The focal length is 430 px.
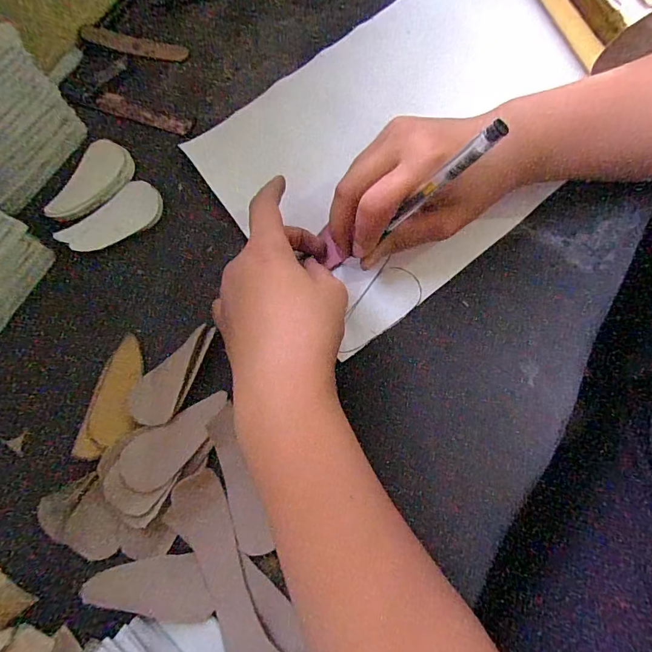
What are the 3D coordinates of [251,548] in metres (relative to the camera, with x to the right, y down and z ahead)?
(-0.042, 0.126, 0.242)

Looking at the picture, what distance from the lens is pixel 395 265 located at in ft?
0.951

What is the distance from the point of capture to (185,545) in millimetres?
245

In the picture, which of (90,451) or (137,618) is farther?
(90,451)

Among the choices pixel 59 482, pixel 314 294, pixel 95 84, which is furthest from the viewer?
pixel 95 84

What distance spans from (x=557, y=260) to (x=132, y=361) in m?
0.289

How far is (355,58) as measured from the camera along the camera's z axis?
1.146 ft

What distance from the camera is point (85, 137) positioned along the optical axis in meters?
0.326

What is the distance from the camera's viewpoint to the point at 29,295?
303mm

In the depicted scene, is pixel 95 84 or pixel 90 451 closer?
pixel 90 451

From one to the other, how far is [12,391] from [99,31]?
0.968ft

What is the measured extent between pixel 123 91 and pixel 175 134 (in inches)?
2.56

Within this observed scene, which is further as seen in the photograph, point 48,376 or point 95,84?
point 95,84

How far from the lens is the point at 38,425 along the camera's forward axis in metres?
0.272

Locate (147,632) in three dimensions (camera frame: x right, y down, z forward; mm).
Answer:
(-93, 160, 224)

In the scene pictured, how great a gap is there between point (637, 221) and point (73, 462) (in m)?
0.388

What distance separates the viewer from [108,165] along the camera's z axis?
1.035ft

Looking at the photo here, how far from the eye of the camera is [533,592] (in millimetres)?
229

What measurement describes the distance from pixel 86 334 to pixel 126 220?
84 mm

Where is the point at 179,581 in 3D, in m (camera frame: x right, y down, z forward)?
(-0.081, 0.141, 0.237)

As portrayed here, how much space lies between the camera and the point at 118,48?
35.3 cm

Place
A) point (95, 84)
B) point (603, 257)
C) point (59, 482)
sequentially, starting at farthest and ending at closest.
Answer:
1. point (95, 84)
2. point (603, 257)
3. point (59, 482)

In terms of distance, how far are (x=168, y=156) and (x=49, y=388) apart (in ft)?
0.604
